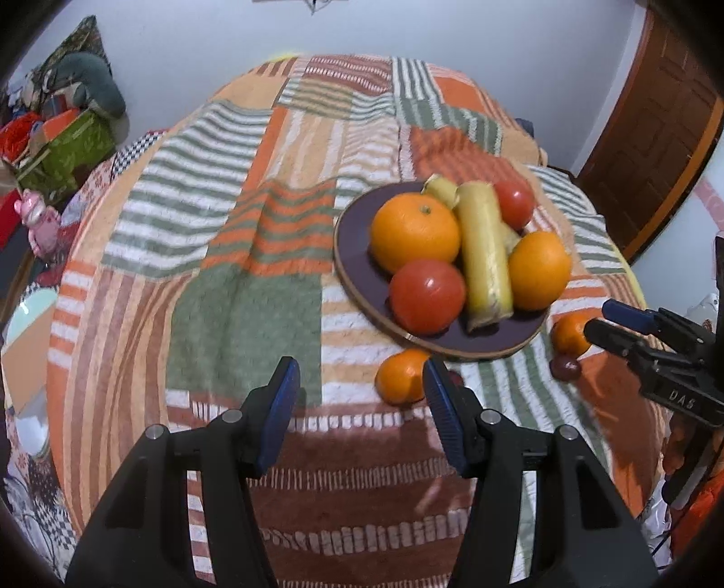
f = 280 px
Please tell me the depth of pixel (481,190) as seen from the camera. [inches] About 7.3in
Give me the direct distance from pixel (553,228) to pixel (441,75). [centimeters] About 51.7cm
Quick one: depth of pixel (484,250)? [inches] About 6.9in
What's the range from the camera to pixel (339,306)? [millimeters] About 191mm
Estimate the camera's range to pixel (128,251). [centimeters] About 18.6cm
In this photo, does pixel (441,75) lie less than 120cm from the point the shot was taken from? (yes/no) Yes
